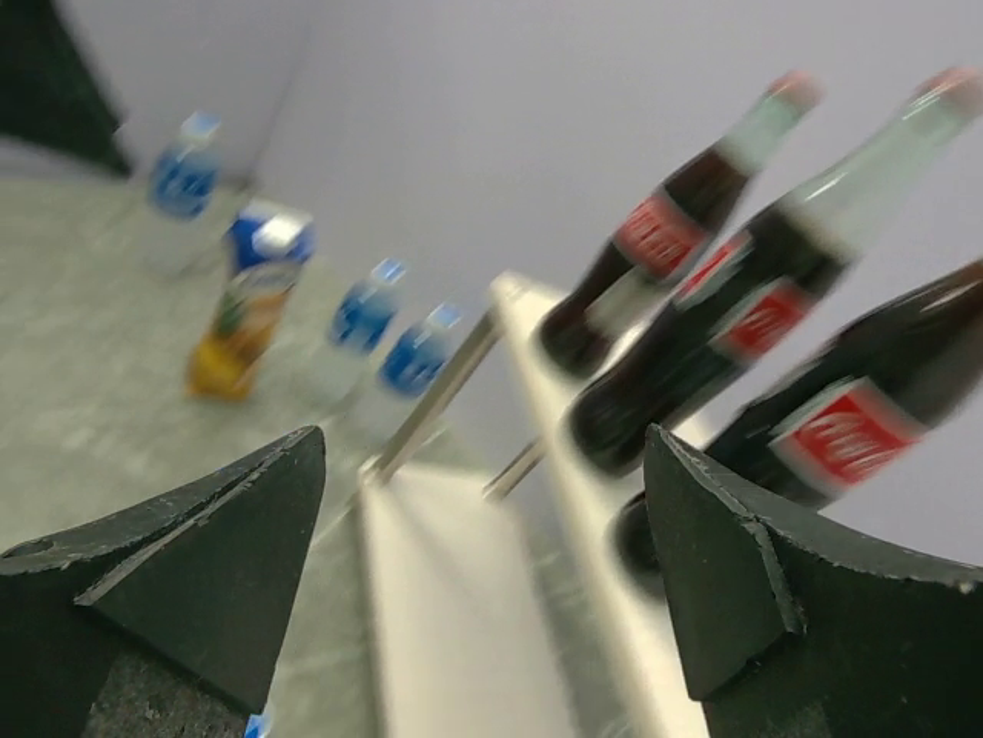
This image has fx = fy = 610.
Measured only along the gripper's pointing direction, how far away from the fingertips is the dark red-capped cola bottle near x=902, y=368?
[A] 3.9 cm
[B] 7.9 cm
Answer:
[B]
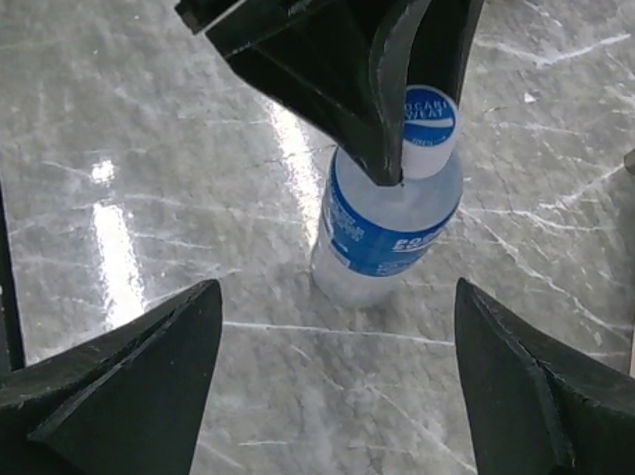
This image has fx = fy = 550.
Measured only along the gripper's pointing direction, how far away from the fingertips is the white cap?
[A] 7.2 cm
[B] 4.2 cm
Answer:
[A]
